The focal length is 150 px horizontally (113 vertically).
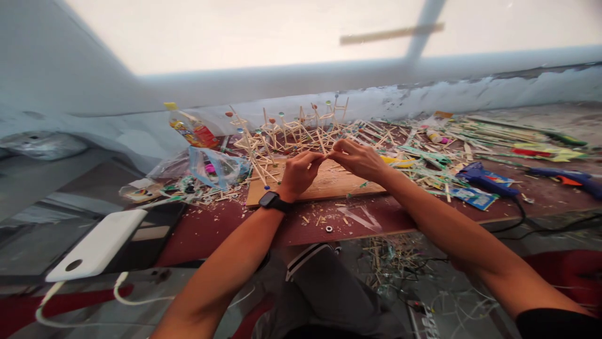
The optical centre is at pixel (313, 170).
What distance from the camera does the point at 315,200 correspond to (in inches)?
14.18

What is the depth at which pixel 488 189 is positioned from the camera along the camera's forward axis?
363mm

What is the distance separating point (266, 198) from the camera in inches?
11.61

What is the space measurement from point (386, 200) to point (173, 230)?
1.607ft

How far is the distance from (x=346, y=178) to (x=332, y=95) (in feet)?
1.616

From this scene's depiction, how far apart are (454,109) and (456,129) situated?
1.044ft

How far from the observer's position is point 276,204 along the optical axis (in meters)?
0.281

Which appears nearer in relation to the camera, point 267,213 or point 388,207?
point 267,213

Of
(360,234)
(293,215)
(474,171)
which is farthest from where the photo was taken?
(474,171)

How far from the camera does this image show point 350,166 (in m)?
0.295

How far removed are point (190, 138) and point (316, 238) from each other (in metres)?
0.639

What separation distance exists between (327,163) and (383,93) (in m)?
0.531

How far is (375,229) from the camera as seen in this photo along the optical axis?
0.300m

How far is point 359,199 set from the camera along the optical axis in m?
0.362

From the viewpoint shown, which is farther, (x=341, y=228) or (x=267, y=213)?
(x=341, y=228)

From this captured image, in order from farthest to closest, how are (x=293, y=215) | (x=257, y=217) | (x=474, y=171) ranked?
(x=474, y=171) > (x=293, y=215) > (x=257, y=217)

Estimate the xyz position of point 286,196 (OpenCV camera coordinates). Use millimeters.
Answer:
(-54, 67, 293)

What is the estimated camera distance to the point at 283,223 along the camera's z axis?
0.320m

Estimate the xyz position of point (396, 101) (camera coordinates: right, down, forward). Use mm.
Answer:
(387, -424, 689)

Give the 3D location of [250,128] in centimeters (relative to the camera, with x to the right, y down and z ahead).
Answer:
(-29.4, -26.6, 69.7)

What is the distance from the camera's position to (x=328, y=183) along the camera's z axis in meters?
0.379

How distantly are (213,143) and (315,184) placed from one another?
49.2 centimetres
